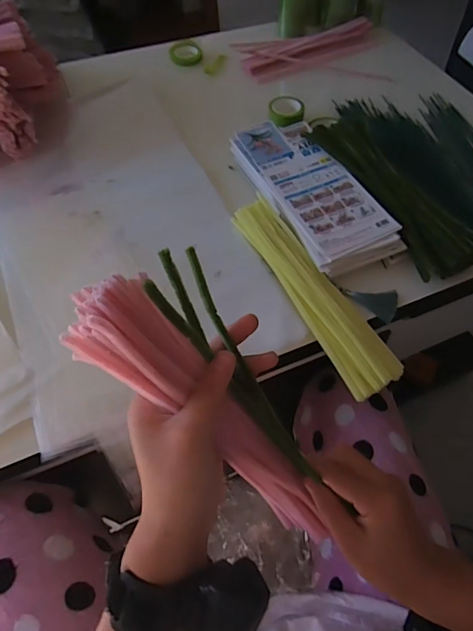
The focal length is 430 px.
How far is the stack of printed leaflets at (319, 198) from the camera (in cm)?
61.3
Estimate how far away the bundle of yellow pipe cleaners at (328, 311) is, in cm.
52.8
